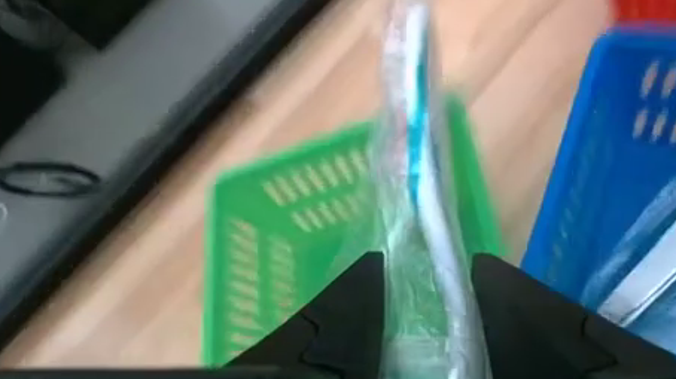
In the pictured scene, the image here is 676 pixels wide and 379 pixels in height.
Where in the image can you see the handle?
(451, 300)

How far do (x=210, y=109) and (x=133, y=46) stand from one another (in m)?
1.903

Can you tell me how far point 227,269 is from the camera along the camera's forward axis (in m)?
0.196

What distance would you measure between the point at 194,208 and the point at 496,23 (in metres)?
0.201

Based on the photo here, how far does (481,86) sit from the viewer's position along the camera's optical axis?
0.799 feet

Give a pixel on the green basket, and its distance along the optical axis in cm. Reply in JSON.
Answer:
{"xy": [280, 222], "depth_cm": 21.6}

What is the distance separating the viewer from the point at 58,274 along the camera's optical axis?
0.303 meters

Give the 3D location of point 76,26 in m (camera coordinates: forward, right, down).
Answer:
(1.961, -0.999, -0.631)

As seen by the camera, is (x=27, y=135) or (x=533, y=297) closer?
(x=533, y=297)

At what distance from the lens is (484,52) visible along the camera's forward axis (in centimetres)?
25.2

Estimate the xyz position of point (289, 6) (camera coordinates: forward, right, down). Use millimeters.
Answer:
(311, -30, -116)

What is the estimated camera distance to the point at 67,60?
2143 mm

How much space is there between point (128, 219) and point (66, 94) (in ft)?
6.579

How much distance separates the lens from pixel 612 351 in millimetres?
59

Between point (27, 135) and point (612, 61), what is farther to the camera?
point (27, 135)

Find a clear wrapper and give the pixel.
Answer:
(411,118)

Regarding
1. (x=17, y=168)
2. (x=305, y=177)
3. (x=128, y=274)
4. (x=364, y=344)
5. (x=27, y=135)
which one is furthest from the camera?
(x=27, y=135)

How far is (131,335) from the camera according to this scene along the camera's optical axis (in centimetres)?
26.9

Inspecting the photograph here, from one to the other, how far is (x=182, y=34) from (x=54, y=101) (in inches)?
24.20

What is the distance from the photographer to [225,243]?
0.655ft
